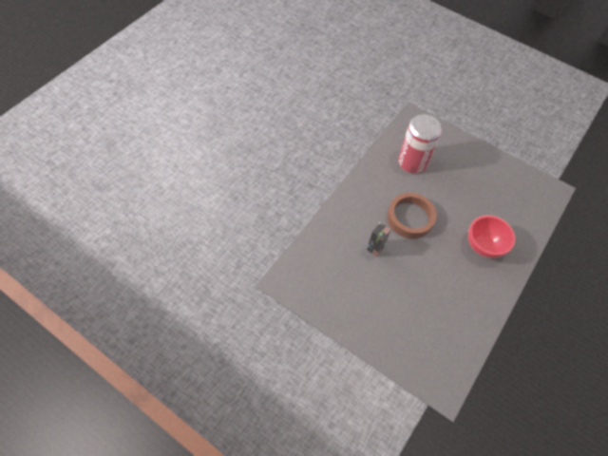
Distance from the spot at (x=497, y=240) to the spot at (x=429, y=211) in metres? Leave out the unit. 0.145
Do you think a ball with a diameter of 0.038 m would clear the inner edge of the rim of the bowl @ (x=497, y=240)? yes
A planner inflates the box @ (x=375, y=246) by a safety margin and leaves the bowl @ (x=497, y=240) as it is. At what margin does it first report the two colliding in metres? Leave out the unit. 0.160
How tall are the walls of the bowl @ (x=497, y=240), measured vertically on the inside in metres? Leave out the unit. 0.040
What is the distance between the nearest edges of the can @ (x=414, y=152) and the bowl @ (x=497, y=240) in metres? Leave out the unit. 0.162
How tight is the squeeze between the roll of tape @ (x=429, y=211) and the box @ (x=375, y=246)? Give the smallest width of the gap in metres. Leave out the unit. 0.044
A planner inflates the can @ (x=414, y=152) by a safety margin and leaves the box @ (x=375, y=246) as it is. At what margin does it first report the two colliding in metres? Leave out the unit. 0.189
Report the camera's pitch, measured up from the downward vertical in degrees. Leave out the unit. 30
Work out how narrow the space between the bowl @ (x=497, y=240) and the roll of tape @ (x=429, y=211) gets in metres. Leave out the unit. 0.066
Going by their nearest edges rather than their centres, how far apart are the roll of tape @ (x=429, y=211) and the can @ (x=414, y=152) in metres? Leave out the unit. 0.065
